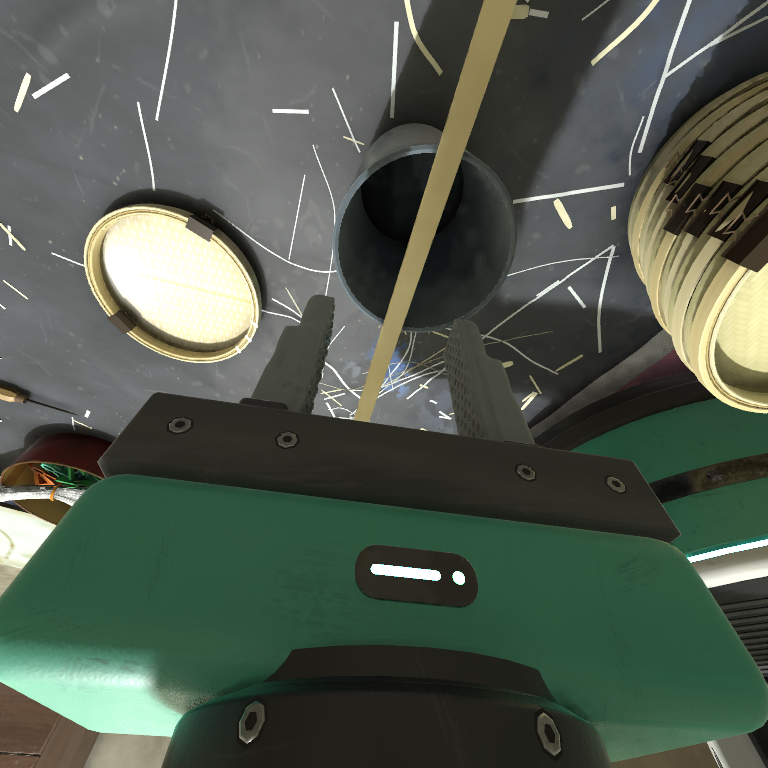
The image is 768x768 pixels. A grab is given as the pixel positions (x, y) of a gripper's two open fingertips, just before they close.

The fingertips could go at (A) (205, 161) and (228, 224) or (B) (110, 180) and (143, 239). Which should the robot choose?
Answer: B

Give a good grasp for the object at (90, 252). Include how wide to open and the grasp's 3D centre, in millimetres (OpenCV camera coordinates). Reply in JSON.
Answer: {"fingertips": [[96, 210], [124, 235]], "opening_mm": 31, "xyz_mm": [-292, -172, 385]}

